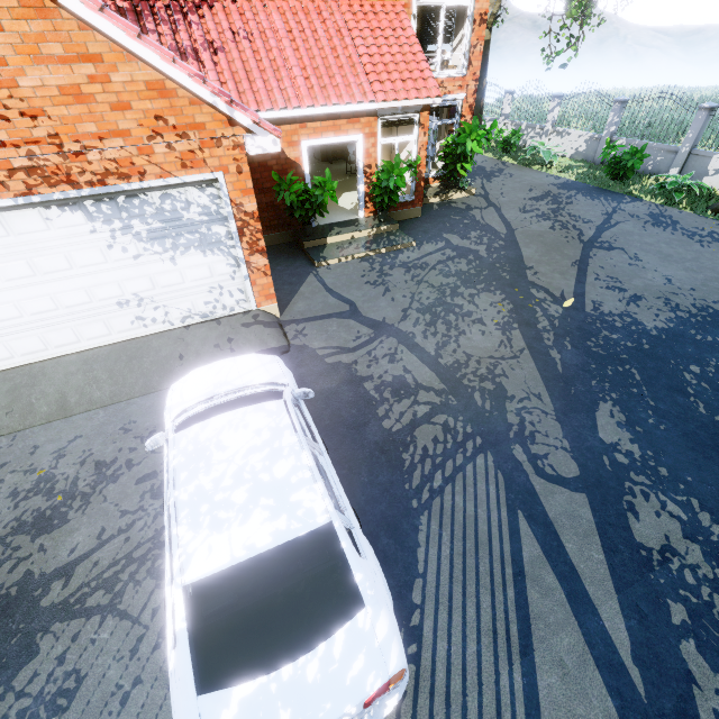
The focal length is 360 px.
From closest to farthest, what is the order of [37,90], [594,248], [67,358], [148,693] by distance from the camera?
[148,693] < [37,90] < [67,358] < [594,248]

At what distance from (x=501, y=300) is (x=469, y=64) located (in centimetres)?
940

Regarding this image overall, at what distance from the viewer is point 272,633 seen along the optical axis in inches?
103

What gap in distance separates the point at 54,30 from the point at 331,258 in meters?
6.14

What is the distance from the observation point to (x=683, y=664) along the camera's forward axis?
320 cm

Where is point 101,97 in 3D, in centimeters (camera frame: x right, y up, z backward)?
(-337, 343, -470)

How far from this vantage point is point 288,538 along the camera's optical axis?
2812mm

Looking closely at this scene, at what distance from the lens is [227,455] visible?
3303 millimetres

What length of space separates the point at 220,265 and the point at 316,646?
6.04 meters

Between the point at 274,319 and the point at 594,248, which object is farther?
the point at 594,248

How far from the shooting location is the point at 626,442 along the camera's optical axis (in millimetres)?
5016

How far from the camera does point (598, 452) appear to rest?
491 cm

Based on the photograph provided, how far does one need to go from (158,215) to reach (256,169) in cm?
444

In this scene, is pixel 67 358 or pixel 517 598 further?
pixel 67 358

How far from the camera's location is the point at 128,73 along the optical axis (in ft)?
15.3

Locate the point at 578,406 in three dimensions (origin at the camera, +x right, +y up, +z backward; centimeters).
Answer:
(337, -72, -554)

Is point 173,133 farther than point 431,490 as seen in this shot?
Yes

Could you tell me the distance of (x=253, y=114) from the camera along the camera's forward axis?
5309 mm

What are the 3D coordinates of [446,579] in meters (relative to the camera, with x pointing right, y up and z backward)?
(0.92, -2.31, -3.78)

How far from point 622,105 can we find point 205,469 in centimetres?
2045

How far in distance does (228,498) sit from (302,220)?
27.6 ft

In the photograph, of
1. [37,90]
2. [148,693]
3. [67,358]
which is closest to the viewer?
[148,693]

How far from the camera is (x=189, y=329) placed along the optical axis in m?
6.89
